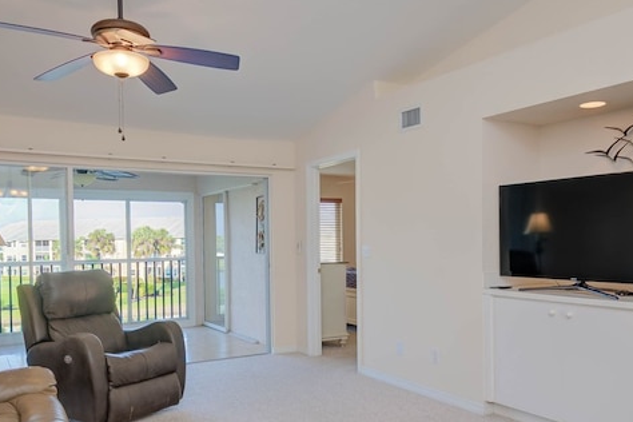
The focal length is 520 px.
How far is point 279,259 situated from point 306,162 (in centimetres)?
111

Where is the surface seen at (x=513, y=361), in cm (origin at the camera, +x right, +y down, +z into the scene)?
(132, 101, 348)

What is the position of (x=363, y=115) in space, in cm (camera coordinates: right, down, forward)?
(43, -87, 481)

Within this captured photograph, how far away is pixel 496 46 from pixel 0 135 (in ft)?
13.4

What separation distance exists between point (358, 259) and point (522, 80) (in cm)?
212

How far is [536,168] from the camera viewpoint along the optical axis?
13.2 feet

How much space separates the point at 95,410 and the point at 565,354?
2.95 meters

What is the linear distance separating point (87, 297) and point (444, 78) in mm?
3178

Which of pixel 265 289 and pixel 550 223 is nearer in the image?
pixel 550 223

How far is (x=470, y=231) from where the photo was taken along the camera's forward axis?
12.3 ft

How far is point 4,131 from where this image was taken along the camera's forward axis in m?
4.34

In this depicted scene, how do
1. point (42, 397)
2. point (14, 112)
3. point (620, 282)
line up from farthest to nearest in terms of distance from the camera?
point (14, 112), point (620, 282), point (42, 397)

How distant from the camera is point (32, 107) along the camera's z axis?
428cm

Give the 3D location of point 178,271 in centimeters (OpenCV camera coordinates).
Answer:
(-196, 86, 725)

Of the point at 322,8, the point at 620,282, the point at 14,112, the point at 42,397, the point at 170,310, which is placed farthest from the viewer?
the point at 170,310

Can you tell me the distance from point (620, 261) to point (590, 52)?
1218 millimetres

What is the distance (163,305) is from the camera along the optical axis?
23.7 feet

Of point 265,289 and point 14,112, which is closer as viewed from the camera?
point 14,112

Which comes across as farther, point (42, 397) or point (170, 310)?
point (170, 310)

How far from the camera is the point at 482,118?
3721 millimetres

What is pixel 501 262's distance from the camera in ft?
12.3

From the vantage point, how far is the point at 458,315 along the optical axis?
384 cm

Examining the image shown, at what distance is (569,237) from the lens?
10.8 feet
